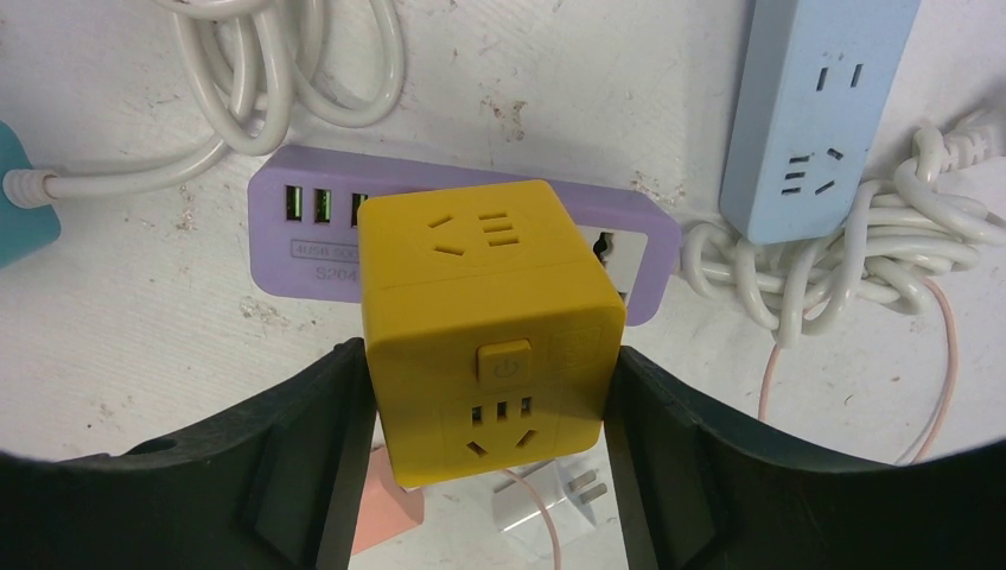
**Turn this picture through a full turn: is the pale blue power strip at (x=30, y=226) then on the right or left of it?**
Left

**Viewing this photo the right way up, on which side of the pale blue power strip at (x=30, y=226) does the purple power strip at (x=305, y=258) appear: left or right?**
Right

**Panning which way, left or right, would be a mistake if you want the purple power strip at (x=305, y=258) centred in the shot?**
Right

